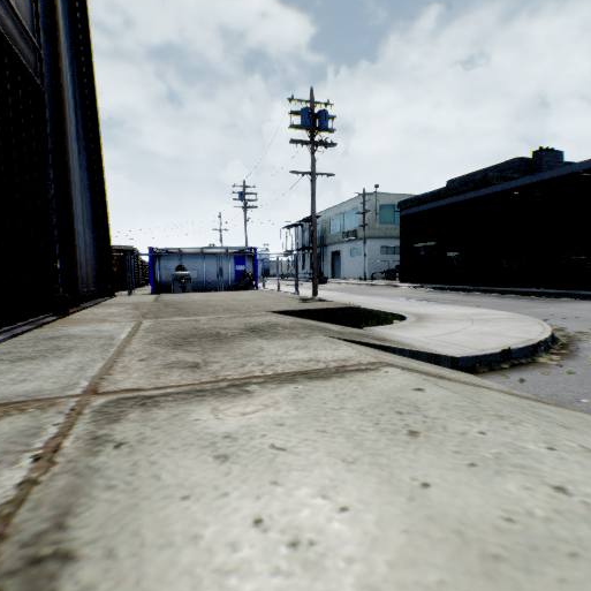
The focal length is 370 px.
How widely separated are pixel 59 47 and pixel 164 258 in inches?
613

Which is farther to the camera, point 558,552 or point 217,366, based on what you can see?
point 217,366

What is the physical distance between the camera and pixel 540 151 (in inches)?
972

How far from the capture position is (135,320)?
21.1 feet

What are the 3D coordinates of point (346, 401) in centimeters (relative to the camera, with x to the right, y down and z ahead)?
(31, 65, 224)

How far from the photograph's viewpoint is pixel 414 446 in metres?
1.65

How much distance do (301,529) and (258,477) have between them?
0.34 m

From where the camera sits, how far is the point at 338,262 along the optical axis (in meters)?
51.3

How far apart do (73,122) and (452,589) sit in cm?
1262

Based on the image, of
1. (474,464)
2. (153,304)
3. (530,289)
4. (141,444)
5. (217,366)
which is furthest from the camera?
(530,289)

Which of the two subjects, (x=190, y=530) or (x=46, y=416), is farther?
(x=46, y=416)

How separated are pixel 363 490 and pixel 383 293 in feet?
72.3

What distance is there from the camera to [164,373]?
2.98m

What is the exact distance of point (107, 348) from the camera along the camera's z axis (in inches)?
160

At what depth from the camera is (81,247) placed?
34.0 ft

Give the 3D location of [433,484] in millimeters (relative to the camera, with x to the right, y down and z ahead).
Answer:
(515, 705, 1358)

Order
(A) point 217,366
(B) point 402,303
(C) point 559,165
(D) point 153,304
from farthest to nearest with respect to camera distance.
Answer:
1. (C) point 559,165
2. (B) point 402,303
3. (D) point 153,304
4. (A) point 217,366

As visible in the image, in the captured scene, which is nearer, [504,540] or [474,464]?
[504,540]

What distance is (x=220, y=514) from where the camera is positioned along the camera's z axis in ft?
4.00

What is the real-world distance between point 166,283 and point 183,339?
20.4 m

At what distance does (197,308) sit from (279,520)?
764 centimetres

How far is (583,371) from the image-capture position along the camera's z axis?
16.8ft

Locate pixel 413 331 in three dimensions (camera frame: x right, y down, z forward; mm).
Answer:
(2436, 746, 7618)
